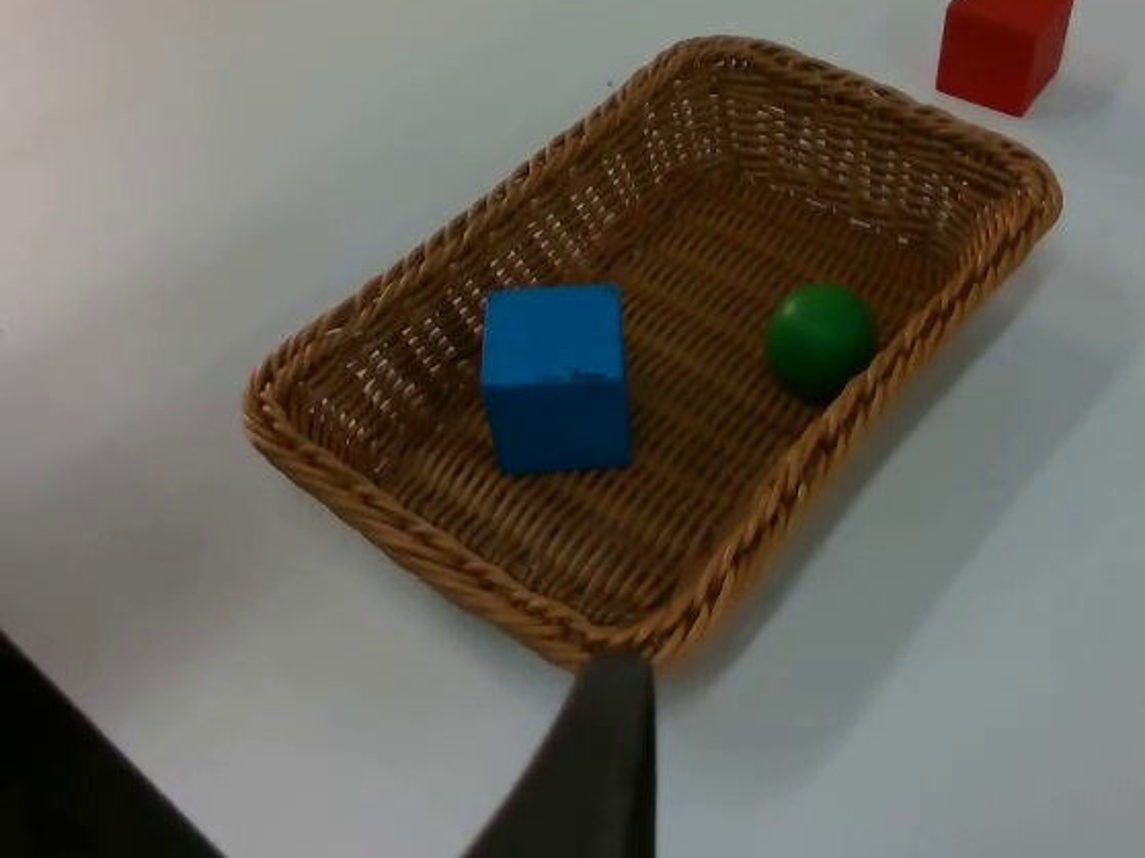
**Question:** If a printed copy of the photo were rotated by 180 degrees twice, where would the basket seen at (x=745, y=171) be, left or right?
**Answer:** right

**Question:** After turning the image 90 degrees counterclockwise, is the green ball below or above the red cube seen at (x=1006, y=25)?
**Answer:** below

**Question:** If pixel rows were numbered from the bottom of the photo upward, which of the red cube seen at (x=1006, y=25) or the green ball would sit on a lower-numbered row?
**Answer:** the green ball

**Question:** If a scanner bar swept this photo starting at its right side, which would it pass over later, the blue cube seen at (x=555, y=384) or the green ball?
**Answer:** the blue cube

**Question:** Suppose the image is rotated 180 degrees. Which of the red cube seen at (x=1006, y=25) or the blue cube seen at (x=555, y=384) would end up nearer the bottom edge?
**Answer:** the red cube

**Question:** Which of the red cube seen at (x=1006, y=25) or the basket seen at (x=745, y=171) would throw a shadow covering more area if both stood equally far from a single light?
**Answer:** the basket

